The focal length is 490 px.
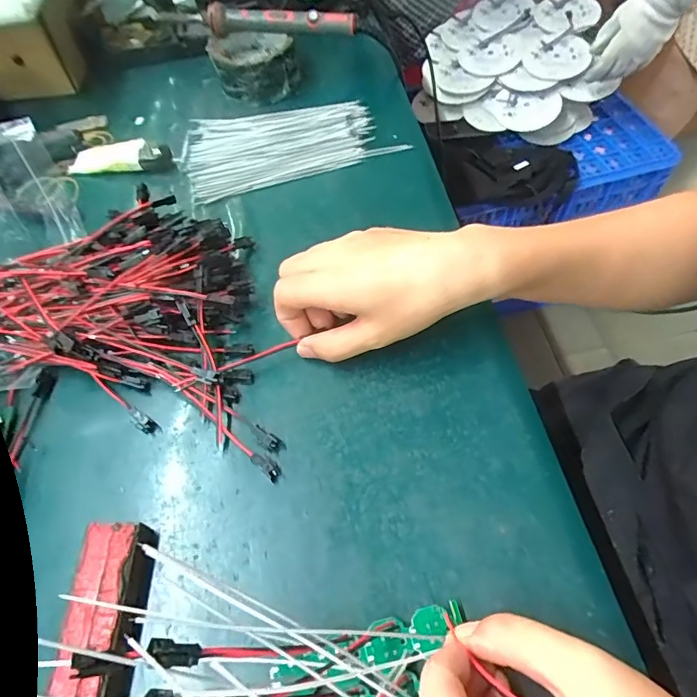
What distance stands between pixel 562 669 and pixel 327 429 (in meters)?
0.164

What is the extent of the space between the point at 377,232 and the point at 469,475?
156mm

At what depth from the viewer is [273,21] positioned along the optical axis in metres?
0.458

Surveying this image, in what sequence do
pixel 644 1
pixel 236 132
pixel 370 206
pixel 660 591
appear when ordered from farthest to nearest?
1. pixel 644 1
2. pixel 236 132
3. pixel 370 206
4. pixel 660 591

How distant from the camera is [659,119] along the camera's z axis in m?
1.132

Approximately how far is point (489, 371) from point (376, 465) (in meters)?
0.094

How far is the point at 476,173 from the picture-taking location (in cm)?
83.1

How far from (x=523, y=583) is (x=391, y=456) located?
3.69 inches

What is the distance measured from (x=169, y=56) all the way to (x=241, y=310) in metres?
0.367

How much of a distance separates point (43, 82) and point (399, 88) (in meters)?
0.363

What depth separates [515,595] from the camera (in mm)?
248

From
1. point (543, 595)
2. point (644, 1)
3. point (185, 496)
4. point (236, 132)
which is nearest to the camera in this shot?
point (543, 595)

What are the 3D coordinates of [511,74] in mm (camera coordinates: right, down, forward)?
(300, -505, 904)

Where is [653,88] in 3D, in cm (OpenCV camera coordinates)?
(68.3, -58.1, 110.0)

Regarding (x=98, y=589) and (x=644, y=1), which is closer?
(x=98, y=589)

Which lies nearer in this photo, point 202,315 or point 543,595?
point 543,595

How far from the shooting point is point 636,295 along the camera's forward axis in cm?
33.9

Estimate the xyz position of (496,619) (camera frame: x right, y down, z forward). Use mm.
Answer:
(63, 115, 209)

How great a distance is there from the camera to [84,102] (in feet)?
1.706

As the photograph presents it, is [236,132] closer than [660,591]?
No

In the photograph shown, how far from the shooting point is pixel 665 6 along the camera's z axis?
0.712 m

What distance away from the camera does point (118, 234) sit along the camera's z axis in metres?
0.350

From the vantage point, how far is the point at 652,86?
1.097m
